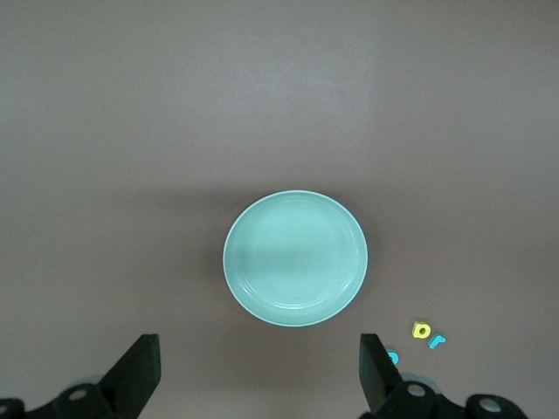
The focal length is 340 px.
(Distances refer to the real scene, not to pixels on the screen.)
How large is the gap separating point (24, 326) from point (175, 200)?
0.988ft

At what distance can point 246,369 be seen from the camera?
526 millimetres

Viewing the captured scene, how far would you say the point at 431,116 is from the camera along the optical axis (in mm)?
451

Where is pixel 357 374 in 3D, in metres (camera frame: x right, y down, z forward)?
(0.120, 0.257, 0.535)

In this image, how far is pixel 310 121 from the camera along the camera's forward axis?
1.467ft

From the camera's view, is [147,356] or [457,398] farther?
[457,398]

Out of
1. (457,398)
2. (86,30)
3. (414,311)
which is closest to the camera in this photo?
(86,30)

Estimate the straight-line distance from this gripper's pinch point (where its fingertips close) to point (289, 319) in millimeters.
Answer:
334

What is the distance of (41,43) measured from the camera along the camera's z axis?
41.4cm

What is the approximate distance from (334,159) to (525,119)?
0.870 ft

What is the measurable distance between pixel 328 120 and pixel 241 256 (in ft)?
0.726

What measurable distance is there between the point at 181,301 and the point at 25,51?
1.246 ft

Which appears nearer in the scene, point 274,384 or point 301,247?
point 301,247

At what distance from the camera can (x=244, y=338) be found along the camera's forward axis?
1.686 ft

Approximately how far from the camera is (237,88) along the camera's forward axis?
434mm

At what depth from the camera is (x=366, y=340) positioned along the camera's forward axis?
143mm

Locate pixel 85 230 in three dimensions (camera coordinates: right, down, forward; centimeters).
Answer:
(-27.5, 2.5, 46.9)

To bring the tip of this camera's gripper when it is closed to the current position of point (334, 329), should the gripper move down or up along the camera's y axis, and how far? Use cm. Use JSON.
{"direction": "down", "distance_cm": 11.5}

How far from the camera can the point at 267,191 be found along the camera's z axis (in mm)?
466

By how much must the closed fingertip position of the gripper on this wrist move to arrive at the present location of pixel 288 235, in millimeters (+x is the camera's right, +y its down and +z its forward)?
(19, -31, 313)

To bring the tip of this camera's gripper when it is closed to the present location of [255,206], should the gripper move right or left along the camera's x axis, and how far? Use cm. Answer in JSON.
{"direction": "left", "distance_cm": 2.5}

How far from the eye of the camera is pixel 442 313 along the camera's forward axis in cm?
51.7

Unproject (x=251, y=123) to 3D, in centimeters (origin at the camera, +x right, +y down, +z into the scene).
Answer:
(-4.0, -11.8, 44.5)

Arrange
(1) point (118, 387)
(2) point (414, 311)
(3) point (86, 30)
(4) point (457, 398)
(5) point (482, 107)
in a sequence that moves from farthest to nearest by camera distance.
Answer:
1. (4) point (457, 398)
2. (2) point (414, 311)
3. (5) point (482, 107)
4. (3) point (86, 30)
5. (1) point (118, 387)

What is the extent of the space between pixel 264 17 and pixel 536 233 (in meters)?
0.488

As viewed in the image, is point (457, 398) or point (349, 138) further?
point (457, 398)

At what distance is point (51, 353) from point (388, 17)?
67.1 centimetres
